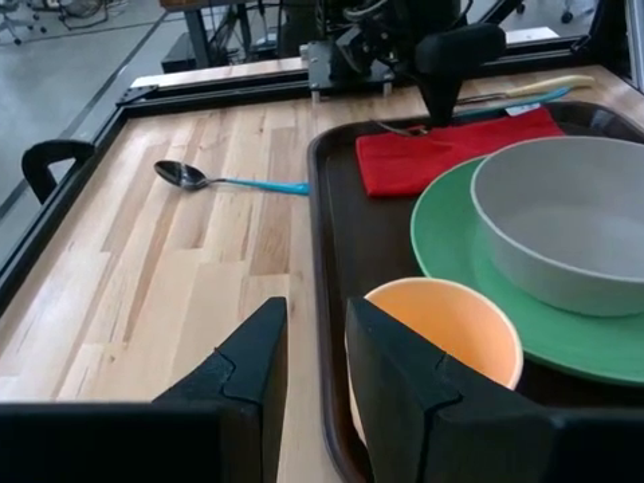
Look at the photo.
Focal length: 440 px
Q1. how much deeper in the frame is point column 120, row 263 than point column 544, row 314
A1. approx. 3.5 in

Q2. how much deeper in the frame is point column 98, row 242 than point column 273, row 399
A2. approx. 15.1 in

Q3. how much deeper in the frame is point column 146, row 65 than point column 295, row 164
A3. approx. 120.7 in

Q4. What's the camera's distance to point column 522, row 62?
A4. approx. 25.9 in

